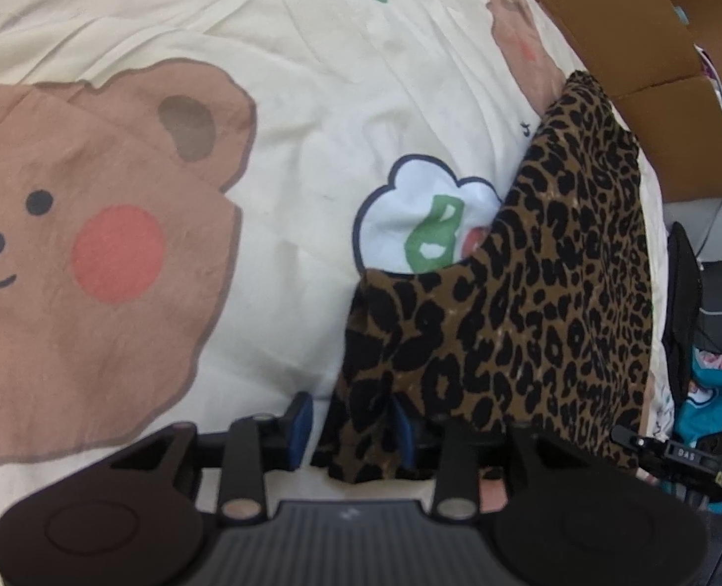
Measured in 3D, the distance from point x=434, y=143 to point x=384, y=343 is 0.122 m.
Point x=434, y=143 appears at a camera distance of 0.197 m.
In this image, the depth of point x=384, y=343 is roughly 0.148 m.
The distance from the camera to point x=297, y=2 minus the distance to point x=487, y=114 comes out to -0.081 m.
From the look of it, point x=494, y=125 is 0.234 m from the camera.
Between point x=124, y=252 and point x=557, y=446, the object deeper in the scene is point x=124, y=252.
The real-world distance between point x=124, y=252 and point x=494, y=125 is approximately 0.242 m.
